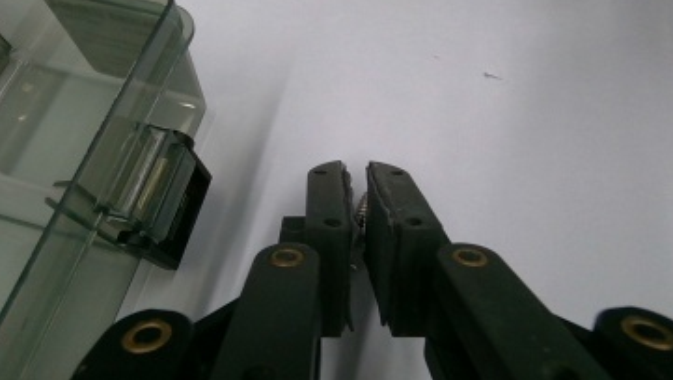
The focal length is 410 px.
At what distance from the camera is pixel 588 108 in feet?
0.45

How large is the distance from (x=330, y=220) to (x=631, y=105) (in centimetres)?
12.2

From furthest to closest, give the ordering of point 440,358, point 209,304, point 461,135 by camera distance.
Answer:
point 461,135
point 209,304
point 440,358

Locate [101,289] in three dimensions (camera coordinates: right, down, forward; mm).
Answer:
(-52, 22, 87)

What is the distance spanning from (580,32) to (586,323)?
104 millimetres

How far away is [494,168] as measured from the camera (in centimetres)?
12.5

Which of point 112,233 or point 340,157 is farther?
point 340,157

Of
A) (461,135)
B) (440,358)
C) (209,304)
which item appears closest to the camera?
(440,358)

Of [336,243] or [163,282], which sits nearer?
[336,243]

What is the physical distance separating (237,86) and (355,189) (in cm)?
5.0

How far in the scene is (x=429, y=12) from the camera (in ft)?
0.48

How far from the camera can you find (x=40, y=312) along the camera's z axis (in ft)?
0.22

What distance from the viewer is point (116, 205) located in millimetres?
77

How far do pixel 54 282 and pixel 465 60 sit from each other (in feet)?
0.43

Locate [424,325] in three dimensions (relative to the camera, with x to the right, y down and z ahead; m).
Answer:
(0.017, 0.026, 0.078)

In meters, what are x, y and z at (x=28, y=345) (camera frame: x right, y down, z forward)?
(-0.051, 0.026, 0.065)

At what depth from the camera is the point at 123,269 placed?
0.312ft

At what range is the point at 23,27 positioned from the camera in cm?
10.9

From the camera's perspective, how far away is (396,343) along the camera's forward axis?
0.10 meters

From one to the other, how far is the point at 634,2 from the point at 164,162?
179 millimetres

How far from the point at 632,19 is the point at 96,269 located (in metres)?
0.19

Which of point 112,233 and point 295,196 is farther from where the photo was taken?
point 295,196

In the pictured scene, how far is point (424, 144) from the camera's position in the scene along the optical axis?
12.6cm
